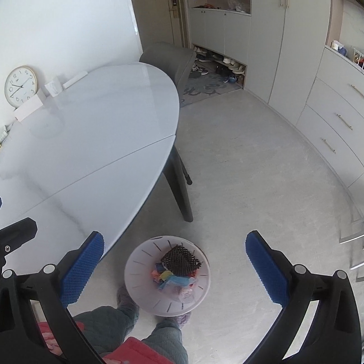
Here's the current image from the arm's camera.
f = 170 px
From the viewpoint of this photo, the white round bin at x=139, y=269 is 0.528 m away.
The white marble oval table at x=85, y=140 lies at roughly 0.426 m from the camera.
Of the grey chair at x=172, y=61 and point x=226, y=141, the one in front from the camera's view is the grey chair at x=172, y=61.
